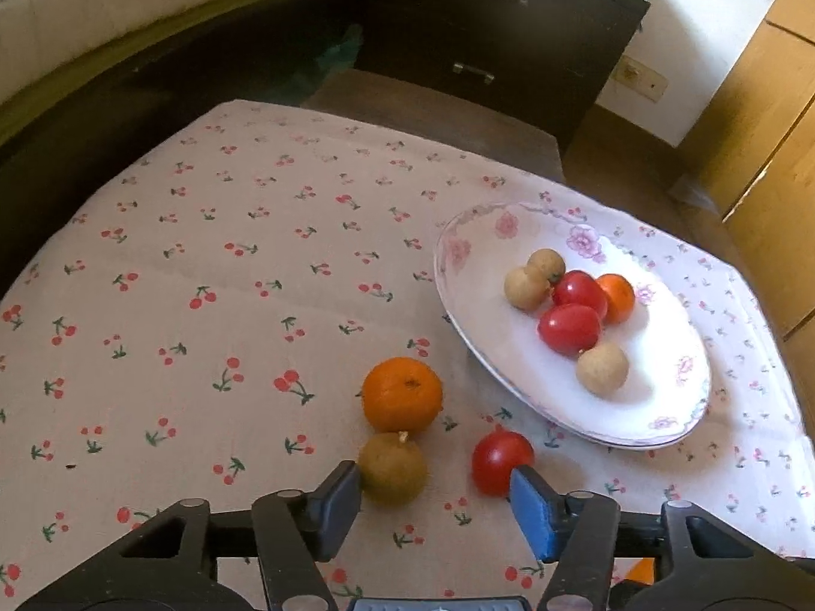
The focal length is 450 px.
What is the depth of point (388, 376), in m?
0.182
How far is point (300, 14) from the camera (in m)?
0.468
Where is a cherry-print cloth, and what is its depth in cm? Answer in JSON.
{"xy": [202, 301], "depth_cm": 19.9}
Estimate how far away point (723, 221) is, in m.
0.971
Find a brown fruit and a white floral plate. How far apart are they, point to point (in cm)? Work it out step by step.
Brown fruit: at (392, 467), depth ≈ 16.3 cm
White floral plate: at (670, 397), depth ≈ 24.4 cm
Offset in the image plane ≈ 15.6 cm
Depth offset = 24.4 - 16.3 = 8.1 cm
Total distance = √(offset in the image plane² + depth offset²) = √(15.6² + 8.1²) = 17.6 cm
